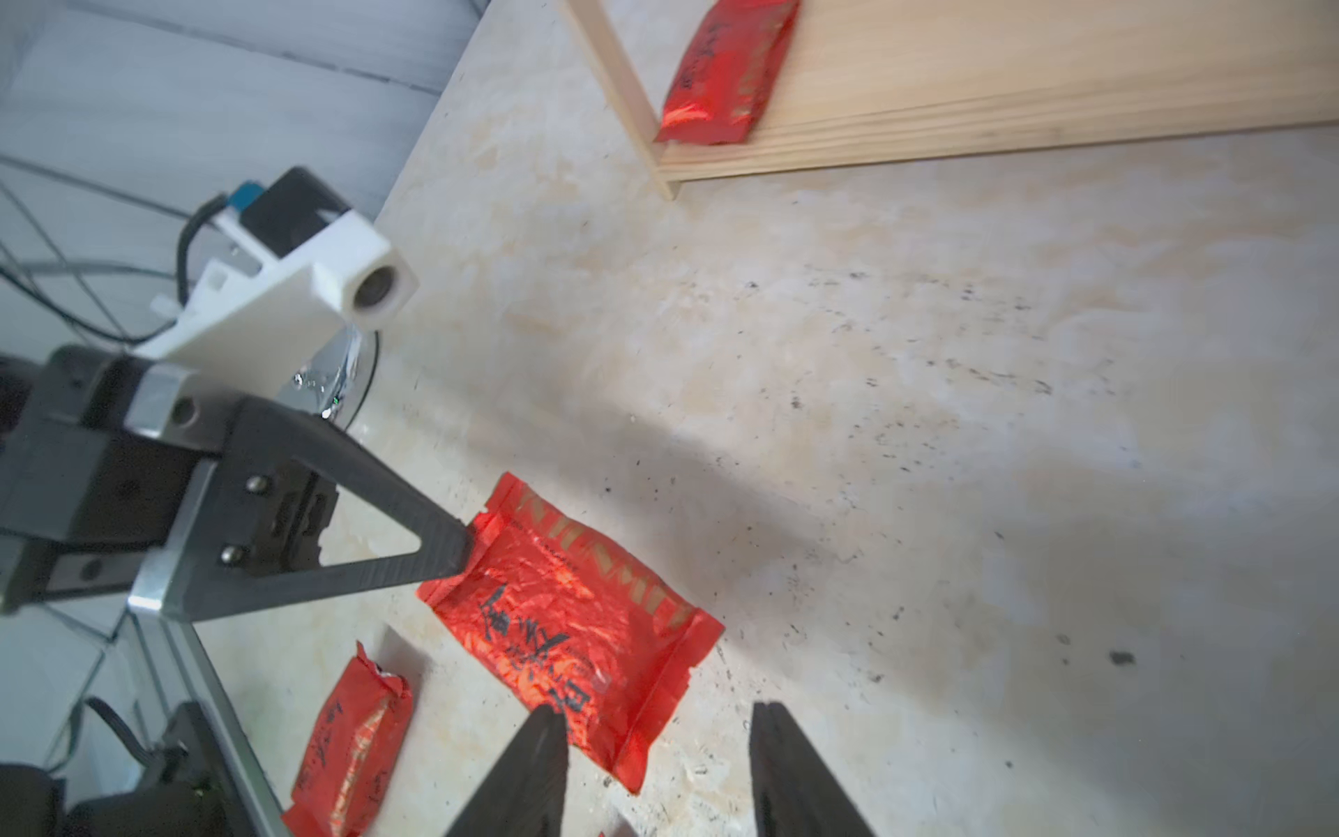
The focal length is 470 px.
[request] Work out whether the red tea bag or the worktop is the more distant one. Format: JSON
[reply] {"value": "worktop"}
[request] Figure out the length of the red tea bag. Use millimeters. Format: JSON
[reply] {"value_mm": 81}
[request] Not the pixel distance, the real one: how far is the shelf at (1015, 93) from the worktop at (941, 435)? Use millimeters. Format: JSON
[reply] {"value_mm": 136}
